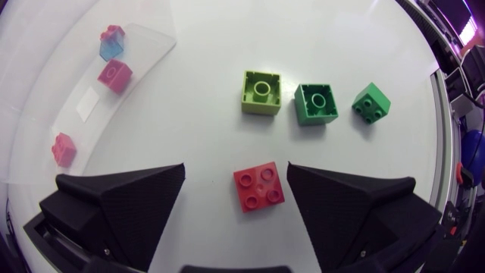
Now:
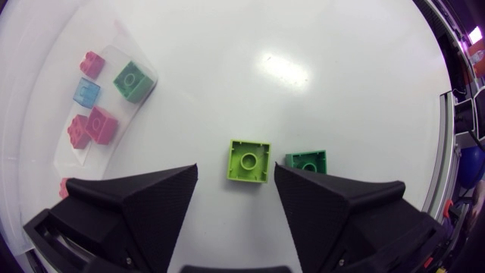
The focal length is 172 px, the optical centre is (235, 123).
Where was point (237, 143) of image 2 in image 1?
[251, 73]
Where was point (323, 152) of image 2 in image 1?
[328, 86]
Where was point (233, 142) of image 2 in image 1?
[247, 73]
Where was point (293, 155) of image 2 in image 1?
[302, 85]
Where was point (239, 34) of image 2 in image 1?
[246, 14]
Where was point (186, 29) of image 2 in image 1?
[202, 11]
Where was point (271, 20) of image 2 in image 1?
[272, 6]
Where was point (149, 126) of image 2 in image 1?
[164, 76]
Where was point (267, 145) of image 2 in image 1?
[278, 77]
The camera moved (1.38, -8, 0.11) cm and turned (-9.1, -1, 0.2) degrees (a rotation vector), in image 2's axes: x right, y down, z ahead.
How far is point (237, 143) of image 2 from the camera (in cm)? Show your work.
Match in image 1: (251, 73)
Lens distortion: small
Without the rotation = (251, 73) rotated by (9.1, 1, -0.2) degrees = (255, 41)
Shift in y = 41 - 143 = -102 px
Pixels from centre = 41 - 123 = -82 px
Depth = (focal length * move down - pixels from centre * move ahead) / shift = (172 * (-8) - (-82) * 0.11) / (-102) = (-1376 - (-9.02)) / (-102) = -1366.98 / (-102) = 13.4 cm
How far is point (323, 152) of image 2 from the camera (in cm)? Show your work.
Match in image 1: (328, 86)
Lens distortion: too large to triangulate
Depth: about 12.8 cm
